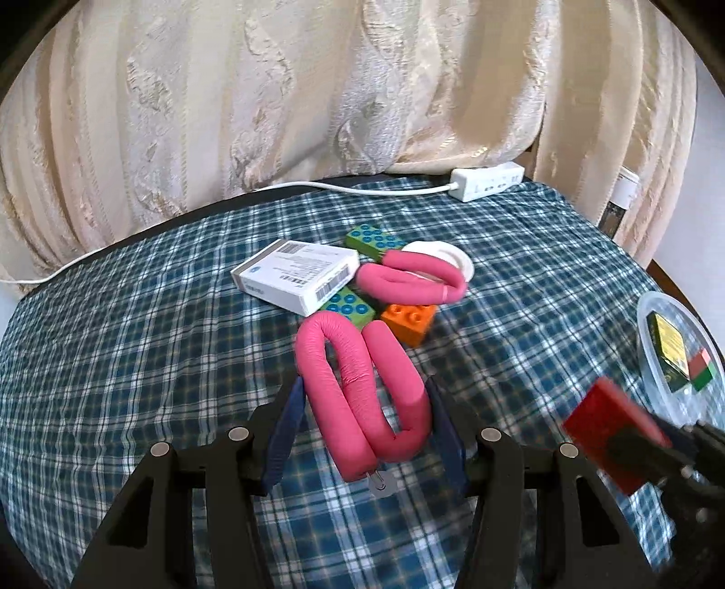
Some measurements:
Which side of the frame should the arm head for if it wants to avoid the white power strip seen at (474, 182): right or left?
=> Left
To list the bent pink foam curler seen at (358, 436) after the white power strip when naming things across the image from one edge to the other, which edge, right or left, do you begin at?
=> Right
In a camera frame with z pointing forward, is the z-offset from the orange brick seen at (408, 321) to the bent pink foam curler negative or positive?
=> Negative
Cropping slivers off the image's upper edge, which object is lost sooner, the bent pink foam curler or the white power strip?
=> The white power strip
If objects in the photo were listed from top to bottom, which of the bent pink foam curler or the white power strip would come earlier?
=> The white power strip
